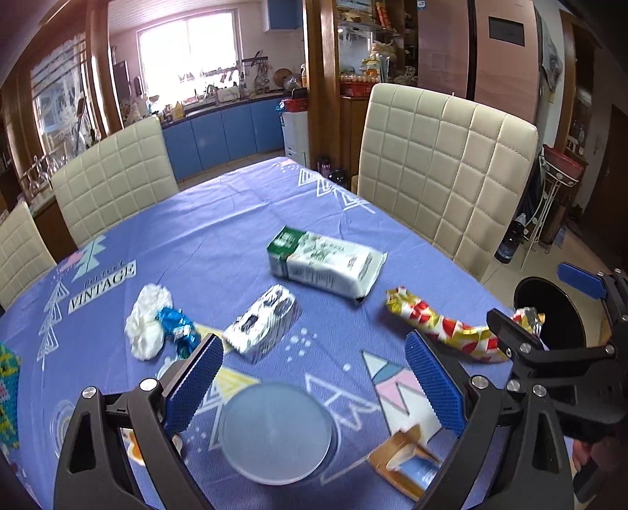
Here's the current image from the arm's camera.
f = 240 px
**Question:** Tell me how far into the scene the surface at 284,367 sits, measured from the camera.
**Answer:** about 19.8 cm

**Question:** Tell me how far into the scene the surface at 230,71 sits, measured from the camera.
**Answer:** about 226.5 cm

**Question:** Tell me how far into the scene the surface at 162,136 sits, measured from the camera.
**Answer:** about 48.5 cm

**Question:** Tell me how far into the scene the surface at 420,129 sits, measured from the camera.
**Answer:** about 39.8 cm

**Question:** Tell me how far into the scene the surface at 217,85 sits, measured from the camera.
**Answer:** about 231.0 cm

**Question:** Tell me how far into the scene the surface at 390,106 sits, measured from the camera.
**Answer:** about 42.5 cm

